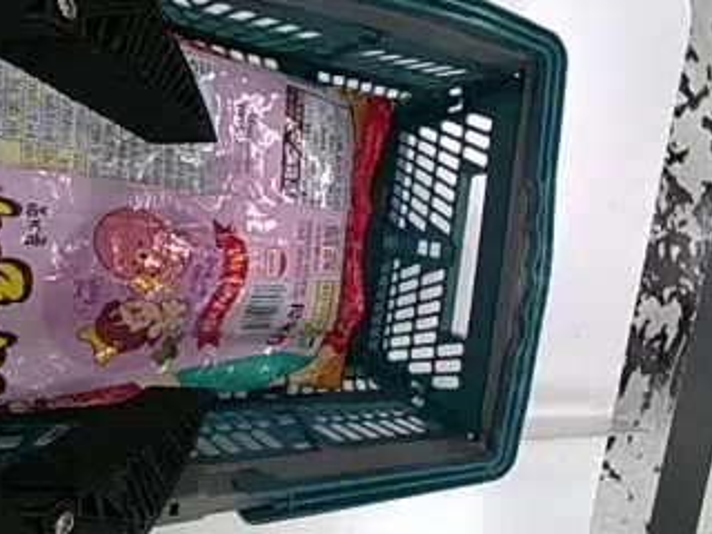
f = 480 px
What is the depth value of the lilac snack bag located at x=281, y=156? 24.0 cm
How far off is the crate located at x=544, y=210 from whoever took this picture? 20.7 cm
Tell me: the point at x=517, y=74 or the point at x=706, y=259, which is nearer the camera? The point at x=517, y=74
